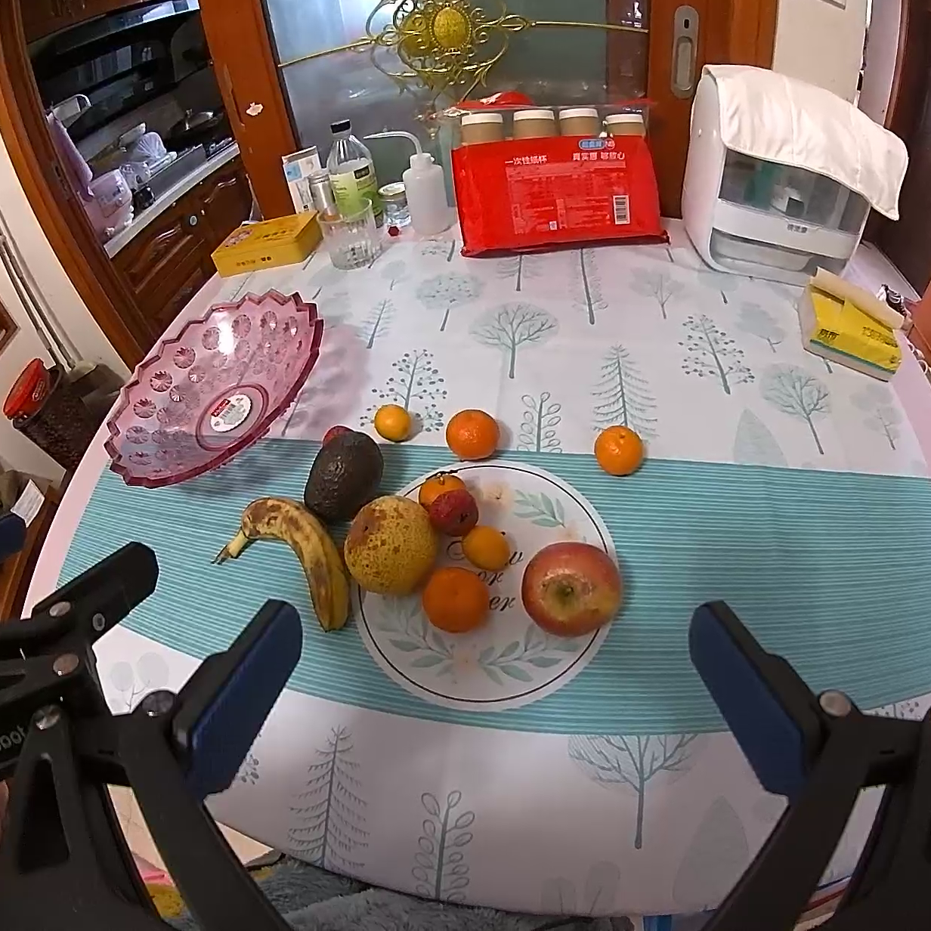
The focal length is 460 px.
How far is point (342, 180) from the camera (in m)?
0.591
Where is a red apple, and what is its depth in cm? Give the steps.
Location: (572, 588)
Edges: (521, 585), (621, 594)
Apparent span = sqrt((621 - 521)^2 + (594 - 585)^2) = 100 px
Actual span ≈ 6.5 cm
Distance from the camera = focal length * actual span / apparent span = 460 * 6.5 / 100 = 29.9 cm
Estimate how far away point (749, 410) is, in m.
0.419
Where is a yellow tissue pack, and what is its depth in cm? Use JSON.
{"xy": [850, 327], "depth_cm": 41.4}
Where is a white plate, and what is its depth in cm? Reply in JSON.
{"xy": [555, 675], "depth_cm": 30.0}
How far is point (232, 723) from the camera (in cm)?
7.2
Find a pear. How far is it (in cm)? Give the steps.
Location: (391, 546)
Edges: (376, 593), (408, 498)
Apparent span = sqrt((408 - 376)^2 + (593 - 498)^2) = 100 px
Actual span ≈ 7.1 cm
Distance from the camera = focal length * actual span / apparent span = 460 * 7.1 / 100 = 32.7 cm
